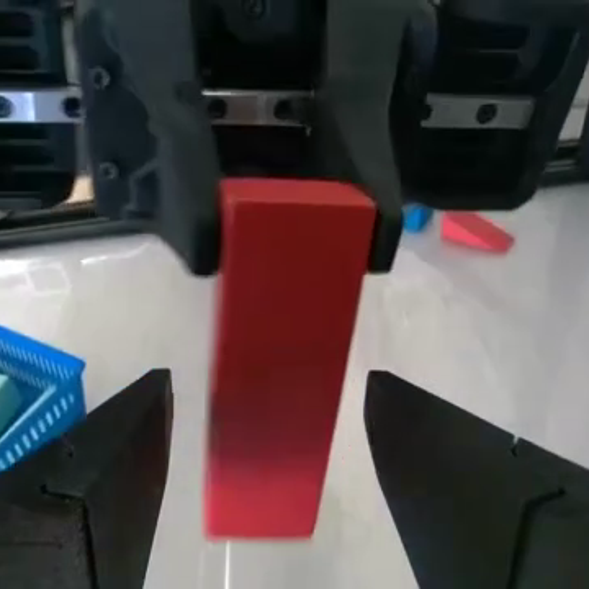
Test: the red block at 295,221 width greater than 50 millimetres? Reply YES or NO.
NO
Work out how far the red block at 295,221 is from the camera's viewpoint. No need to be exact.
Roughly 8 centimetres
